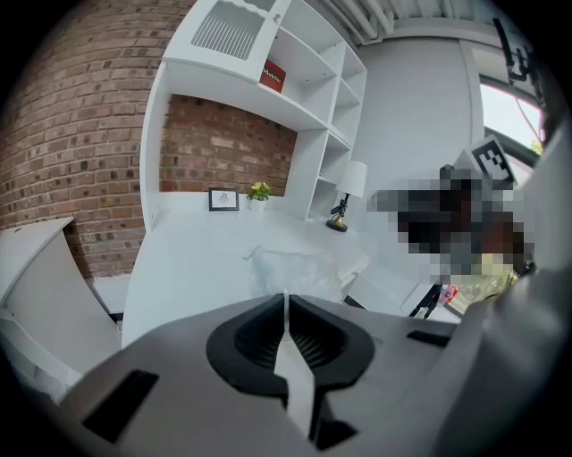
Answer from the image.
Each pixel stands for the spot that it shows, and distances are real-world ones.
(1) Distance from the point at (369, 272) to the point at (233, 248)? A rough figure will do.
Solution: 45 inches
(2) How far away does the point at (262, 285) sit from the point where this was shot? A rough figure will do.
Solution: 5 inches
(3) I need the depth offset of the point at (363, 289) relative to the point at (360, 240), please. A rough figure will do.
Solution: 15 inches
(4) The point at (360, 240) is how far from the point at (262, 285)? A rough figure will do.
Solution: 28 inches
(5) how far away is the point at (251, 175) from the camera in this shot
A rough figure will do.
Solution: 30 inches
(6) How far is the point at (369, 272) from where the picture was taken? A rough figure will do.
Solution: 40 inches
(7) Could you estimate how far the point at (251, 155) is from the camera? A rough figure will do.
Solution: 28 inches
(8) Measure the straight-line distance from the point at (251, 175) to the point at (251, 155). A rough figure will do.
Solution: 5 inches
